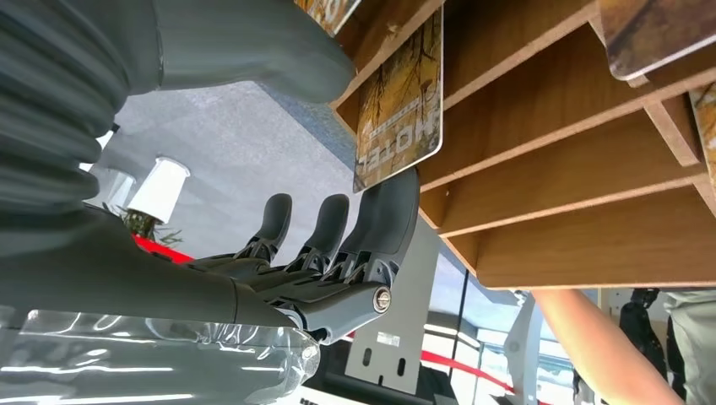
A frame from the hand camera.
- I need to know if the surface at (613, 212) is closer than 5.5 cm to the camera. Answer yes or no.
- No
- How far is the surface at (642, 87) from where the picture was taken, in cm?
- 8.3 cm
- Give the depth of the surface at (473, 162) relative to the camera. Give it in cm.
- 12.4 cm
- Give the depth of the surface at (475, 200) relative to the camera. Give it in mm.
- 148 mm
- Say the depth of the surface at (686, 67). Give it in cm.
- 7.6 cm
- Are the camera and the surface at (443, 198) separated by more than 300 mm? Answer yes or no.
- No
